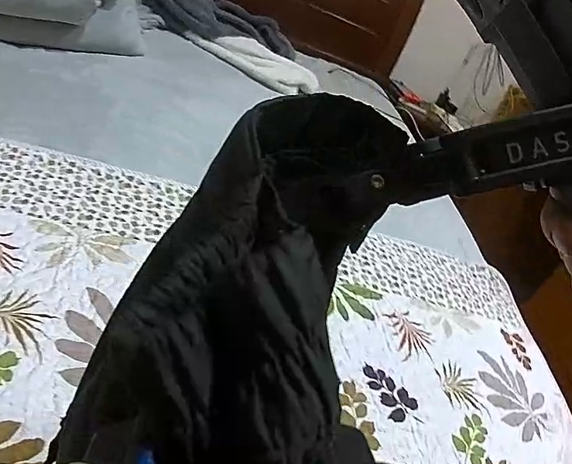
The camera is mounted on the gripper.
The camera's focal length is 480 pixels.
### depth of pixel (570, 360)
I'd say 63.8 inches.

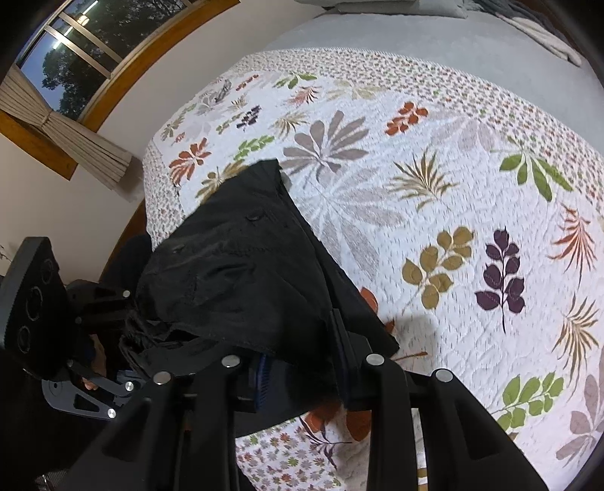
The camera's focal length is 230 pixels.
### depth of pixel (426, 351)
I'd say 7.2 inches.

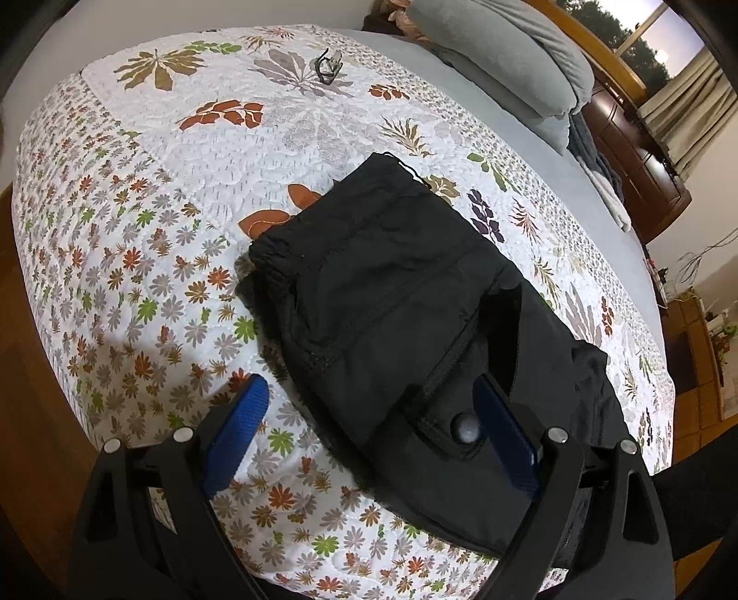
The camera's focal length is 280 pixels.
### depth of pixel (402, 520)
I'd say 5.3 inches.

